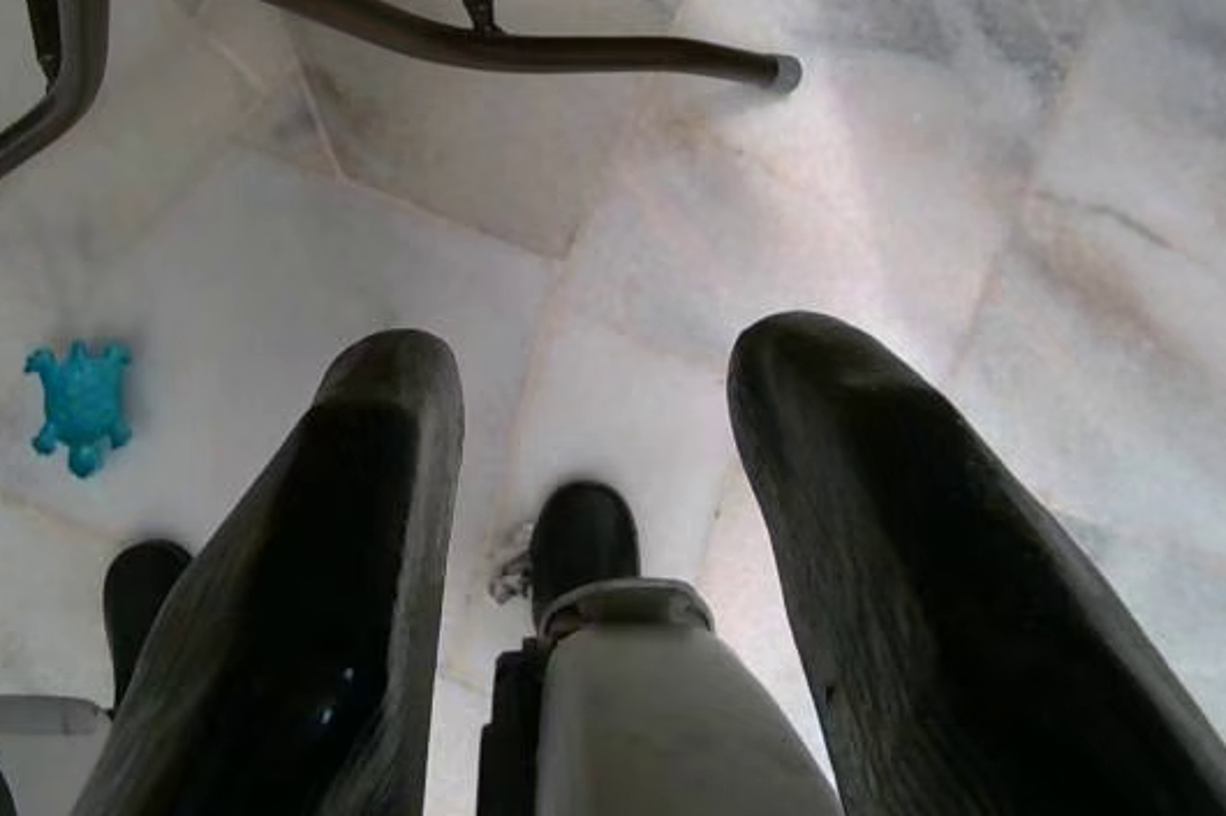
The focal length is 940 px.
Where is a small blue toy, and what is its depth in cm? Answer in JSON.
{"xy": [79, 403], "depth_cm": 64.7}
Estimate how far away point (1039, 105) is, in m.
0.668
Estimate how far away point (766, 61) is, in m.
0.645
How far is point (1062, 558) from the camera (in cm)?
6.4
